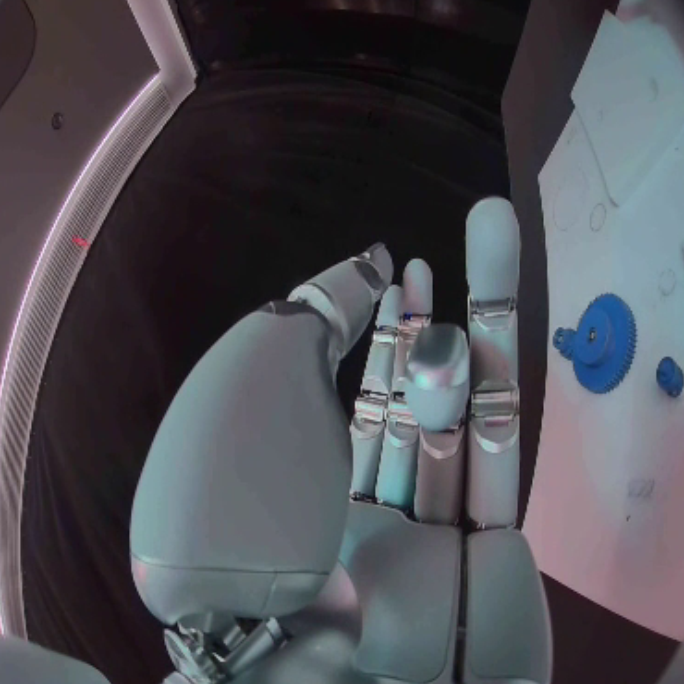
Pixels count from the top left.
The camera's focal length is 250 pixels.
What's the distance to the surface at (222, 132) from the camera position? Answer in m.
Somewhere near 0.837 m.

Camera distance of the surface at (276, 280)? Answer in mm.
I'd estimate 613 mm.

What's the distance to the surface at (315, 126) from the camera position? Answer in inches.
Looks like 29.8 in.

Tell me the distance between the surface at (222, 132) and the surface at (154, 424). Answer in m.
Approximately 0.929 m.

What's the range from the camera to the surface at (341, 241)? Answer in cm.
I'd estimate 61.8 cm.

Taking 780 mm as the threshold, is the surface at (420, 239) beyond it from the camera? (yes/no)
No

